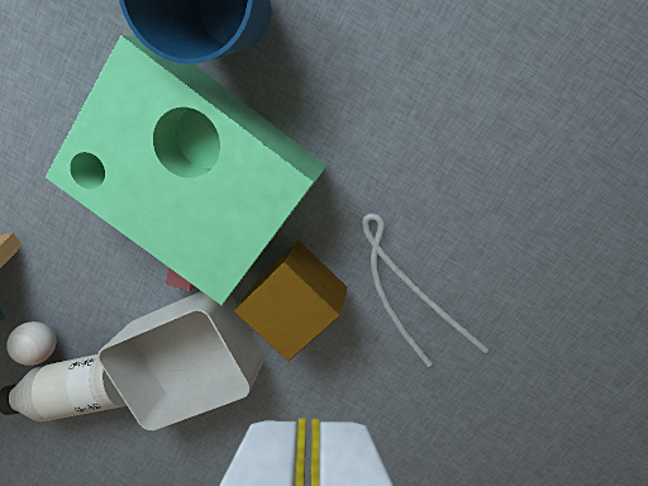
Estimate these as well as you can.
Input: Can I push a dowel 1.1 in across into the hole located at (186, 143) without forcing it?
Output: Yes
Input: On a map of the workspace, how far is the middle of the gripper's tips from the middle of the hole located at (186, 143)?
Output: 5.5 in
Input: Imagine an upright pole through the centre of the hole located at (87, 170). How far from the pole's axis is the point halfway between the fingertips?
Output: 8.7 in
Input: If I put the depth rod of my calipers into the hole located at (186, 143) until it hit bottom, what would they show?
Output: 1.7 in
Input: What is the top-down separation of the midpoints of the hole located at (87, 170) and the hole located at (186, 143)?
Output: 3.3 in
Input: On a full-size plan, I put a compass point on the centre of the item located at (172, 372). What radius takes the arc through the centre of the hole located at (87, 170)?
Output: 7.5 in
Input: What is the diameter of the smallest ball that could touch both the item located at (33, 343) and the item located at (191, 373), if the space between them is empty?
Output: 2.8 in
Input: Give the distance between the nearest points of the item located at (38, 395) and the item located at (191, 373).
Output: 0.3 in
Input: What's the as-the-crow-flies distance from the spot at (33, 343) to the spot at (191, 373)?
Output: 6.0 in
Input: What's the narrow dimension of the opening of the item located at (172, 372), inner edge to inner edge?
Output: 3.5 in
